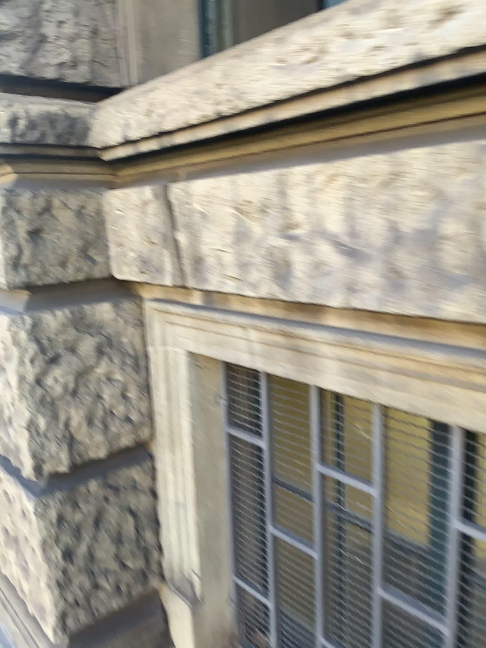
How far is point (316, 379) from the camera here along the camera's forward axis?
3.61ft

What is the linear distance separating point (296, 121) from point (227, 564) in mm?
1328

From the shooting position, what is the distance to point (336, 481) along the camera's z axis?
4.30ft

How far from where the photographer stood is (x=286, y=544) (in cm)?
146

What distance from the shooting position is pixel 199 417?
1554mm

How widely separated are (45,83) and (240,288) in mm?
784

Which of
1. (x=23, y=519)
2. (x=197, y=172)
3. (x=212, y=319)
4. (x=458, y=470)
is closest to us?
(x=458, y=470)

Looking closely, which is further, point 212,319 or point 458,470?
point 212,319

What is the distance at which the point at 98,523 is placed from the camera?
162cm

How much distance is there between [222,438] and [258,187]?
0.83m

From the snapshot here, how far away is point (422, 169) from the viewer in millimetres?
775

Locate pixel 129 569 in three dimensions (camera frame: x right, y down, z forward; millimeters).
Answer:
(-359, 804, 1713)

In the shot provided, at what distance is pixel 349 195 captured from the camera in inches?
35.2

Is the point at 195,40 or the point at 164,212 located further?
the point at 195,40

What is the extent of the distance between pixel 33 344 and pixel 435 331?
101 centimetres

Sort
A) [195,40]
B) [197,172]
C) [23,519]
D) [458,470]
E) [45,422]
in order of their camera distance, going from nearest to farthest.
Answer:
[458,470], [197,172], [45,422], [195,40], [23,519]

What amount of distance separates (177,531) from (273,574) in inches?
12.5

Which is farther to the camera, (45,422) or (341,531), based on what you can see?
(45,422)

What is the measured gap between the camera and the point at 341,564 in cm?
133

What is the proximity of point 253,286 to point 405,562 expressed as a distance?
710 mm

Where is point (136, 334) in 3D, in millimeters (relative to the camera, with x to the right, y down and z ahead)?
(-307, 50, 1570)

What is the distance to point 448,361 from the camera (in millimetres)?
833

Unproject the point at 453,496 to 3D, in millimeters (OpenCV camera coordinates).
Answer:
(403, 342, 1028)
